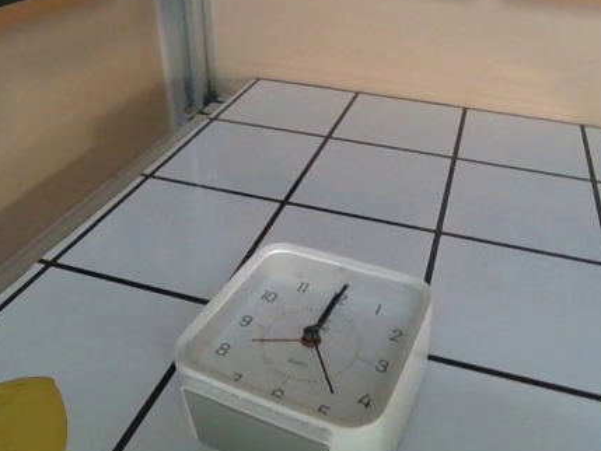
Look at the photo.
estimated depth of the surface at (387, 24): 47.5 cm
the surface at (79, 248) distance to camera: 32.2 cm
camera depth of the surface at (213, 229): 34.1 cm
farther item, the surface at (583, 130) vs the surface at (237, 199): the surface at (583, 130)
